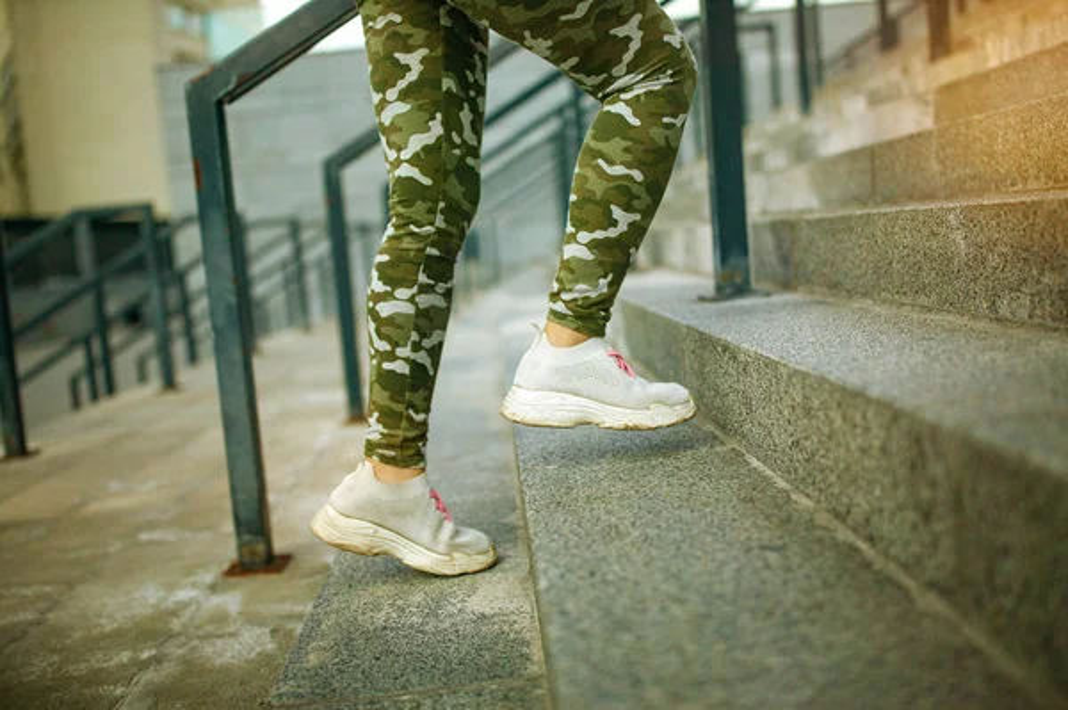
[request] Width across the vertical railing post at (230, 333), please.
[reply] The width across the vertical railing post at (230, 333) works out to 0.06 meters.
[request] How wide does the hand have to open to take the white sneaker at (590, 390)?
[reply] From the image, the width of the white sneaker at (590, 390) is estimated at 0.12 meters.
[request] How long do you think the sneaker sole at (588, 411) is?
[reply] The length of the sneaker sole at (588, 411) is about 0.27 meters.
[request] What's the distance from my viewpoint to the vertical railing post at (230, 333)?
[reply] The vertical railing post at (230, 333) is at a depth of 2.07 meters.
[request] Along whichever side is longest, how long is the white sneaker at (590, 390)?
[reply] The estimated length of the white sneaker at (590, 390) is 0.25 meters.
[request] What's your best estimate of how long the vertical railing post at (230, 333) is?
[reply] The maximum extent of the vertical railing post at (230, 333) is roughly 0.78 meters.
